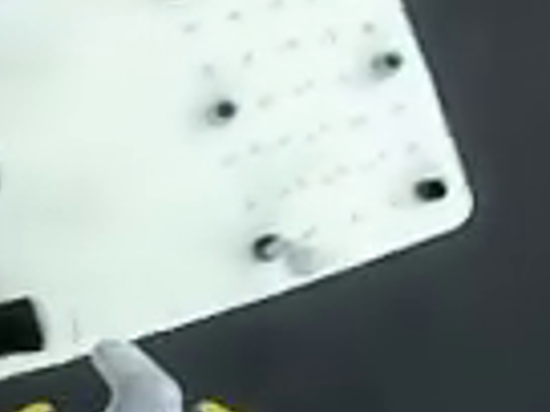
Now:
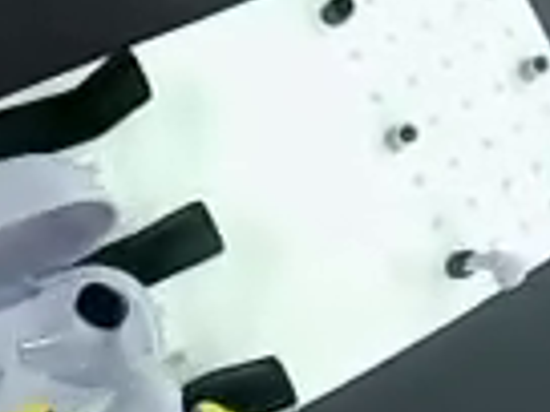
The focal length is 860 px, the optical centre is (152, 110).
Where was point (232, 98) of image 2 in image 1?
[50, 52]
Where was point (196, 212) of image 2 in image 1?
out of view
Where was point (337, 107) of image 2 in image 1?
[161, 75]
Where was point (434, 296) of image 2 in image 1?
[233, 275]
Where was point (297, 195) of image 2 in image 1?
[96, 154]
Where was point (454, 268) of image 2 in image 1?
[260, 251]
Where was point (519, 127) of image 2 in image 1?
[360, 121]
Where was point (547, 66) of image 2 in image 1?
[404, 65]
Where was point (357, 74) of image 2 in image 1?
[191, 46]
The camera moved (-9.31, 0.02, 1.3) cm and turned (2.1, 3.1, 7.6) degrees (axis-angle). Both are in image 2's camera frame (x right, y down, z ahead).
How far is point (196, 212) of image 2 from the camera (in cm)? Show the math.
In image 1: out of view, so can't triangulate
Depth by eye ≈ 29.4 cm
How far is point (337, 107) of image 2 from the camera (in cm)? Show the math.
In image 1: (161, 75)
Lens distortion: small
Corrected for the turn = (161, 75) rotated by (-2.1, -3.1, -7.6) degrees = (112, 109)
Disparity in x = 112 − 337 = -225 px
Pixels from centre = 112 − 152 = -40 px
Depth = (focal length × move right − pixels from centre × move ahead) / disparity = (860 × (-9.31) − (-40) × 1.3) / (-225) = (-8006.6 − (-52)) / (-225) = -7954.6 / (-225) = 35.4 cm
